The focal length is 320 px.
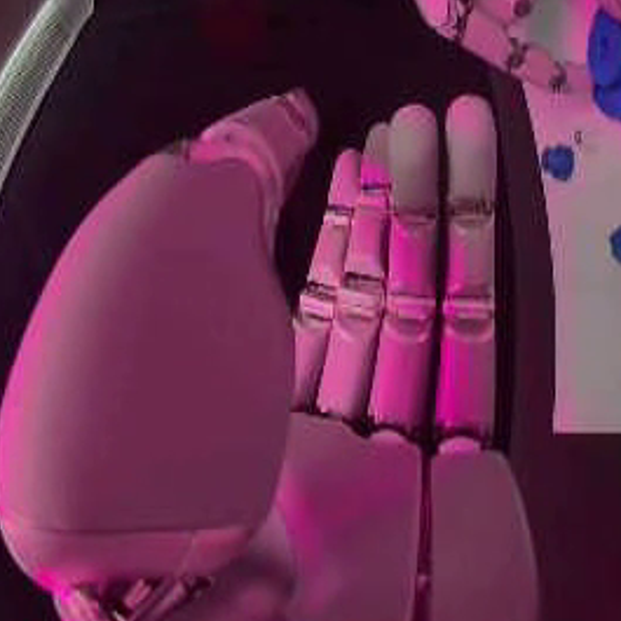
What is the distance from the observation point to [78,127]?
847mm

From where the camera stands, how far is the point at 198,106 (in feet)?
2.61

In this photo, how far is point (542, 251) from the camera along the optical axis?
0.27m

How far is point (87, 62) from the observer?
928 mm

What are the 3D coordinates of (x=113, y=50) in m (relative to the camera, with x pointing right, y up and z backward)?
(-0.769, 0.810, -0.915)

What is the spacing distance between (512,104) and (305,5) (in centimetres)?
80.4

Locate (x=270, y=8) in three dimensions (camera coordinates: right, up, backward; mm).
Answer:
(-105, 785, -838)

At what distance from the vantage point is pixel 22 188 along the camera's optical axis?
0.82 meters

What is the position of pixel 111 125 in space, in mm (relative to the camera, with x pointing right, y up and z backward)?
(-647, 470, -827)

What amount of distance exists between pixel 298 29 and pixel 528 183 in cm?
81.1

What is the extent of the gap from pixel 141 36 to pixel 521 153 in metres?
1.28

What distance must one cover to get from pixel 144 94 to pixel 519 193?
3.424ft

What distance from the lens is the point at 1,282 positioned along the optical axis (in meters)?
0.76

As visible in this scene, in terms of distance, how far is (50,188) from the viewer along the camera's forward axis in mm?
805

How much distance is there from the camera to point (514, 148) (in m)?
0.32

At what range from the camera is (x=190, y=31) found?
0.87 meters
